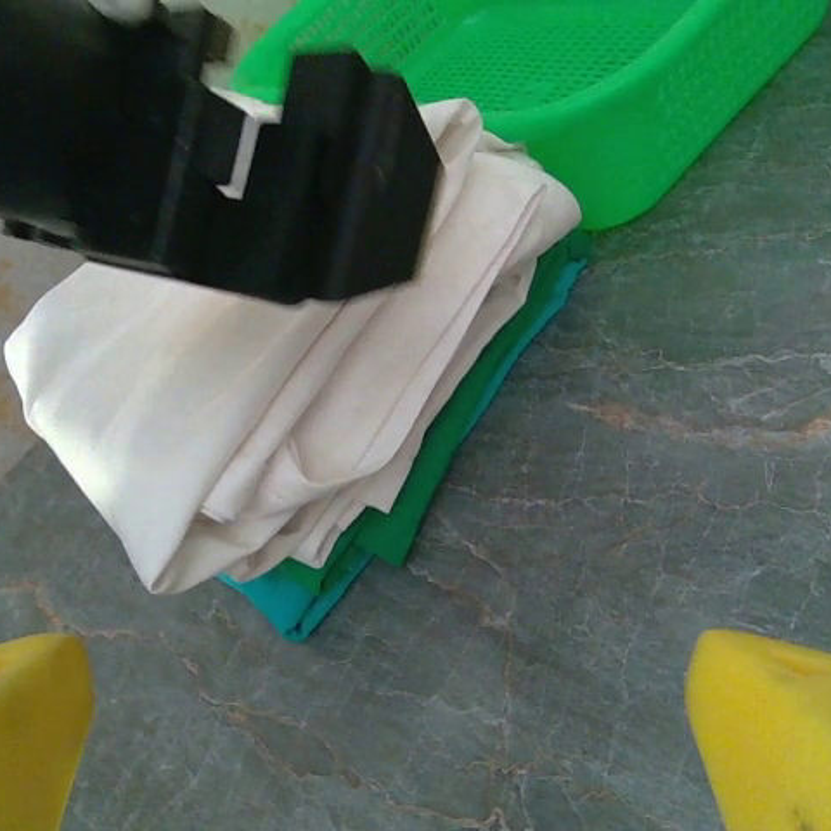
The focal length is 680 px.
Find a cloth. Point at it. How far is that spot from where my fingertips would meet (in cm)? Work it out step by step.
Where the fingertips would meet: at (388, 664), depth ≈ 9.3 cm
Cloth: at (231, 428), depth ≈ 23.7 cm
Forward = object depth - fingertip depth = 23.7 - 9.3 = 14.4 cm
Right of the fingertips ≈ -5.5 cm
Down from the fingertips ≈ -2.9 cm
Straight-line distance = sqrt(forward^2 + right^2 + down^2) = sqrt(14.4^2 + (-5.5)^2 + (-2.9)^2) = 15.7 cm
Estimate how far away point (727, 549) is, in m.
0.237
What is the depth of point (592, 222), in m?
0.346
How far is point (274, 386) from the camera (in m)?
0.240
